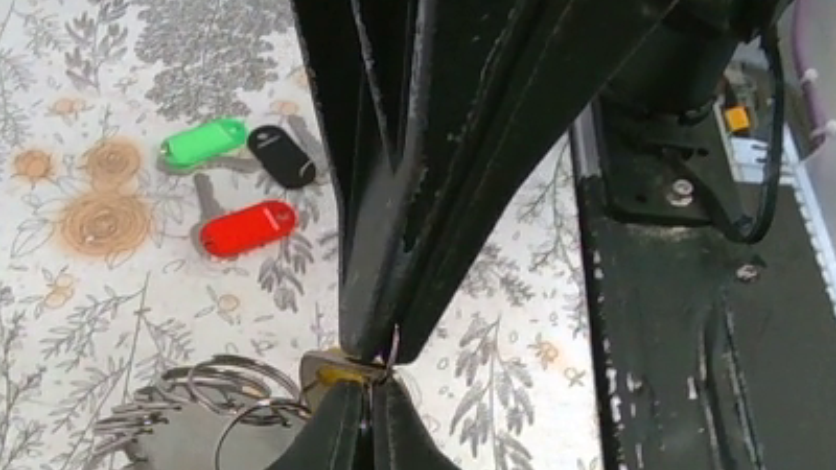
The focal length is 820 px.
Measured from the fingertips, the green key at <222, 134> is 306 millimeters away.
With the gripper as reference, the red key at <260, 224> sits to the left.
The forward distance from the fingertips along the approach axis to the red key at <260, 224> is 195 millimeters.
